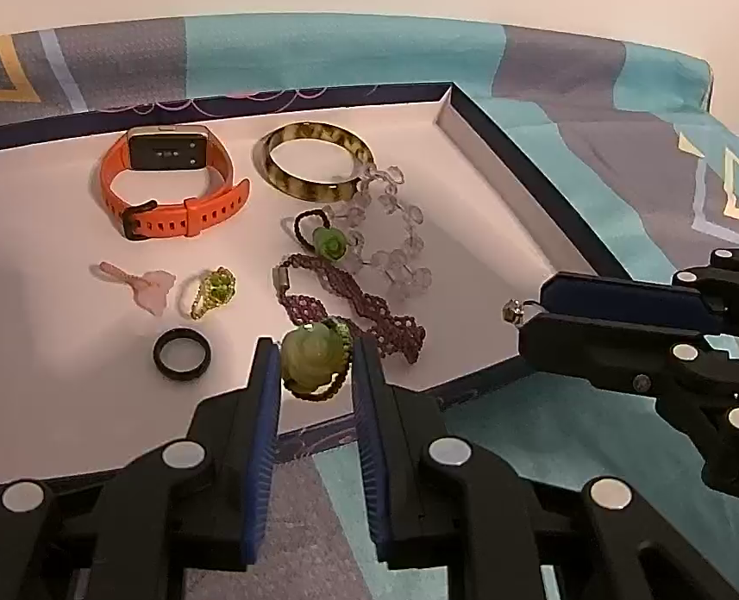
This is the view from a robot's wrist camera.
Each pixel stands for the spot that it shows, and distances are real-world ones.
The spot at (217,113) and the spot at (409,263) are 130mm apart.
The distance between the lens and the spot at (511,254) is 274mm.
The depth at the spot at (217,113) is 263mm.
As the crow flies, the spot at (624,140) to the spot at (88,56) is 403mm.
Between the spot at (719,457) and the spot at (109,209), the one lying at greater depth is the spot at (109,209).
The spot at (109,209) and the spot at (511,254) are 205mm apart.
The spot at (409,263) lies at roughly 252mm from the camera.
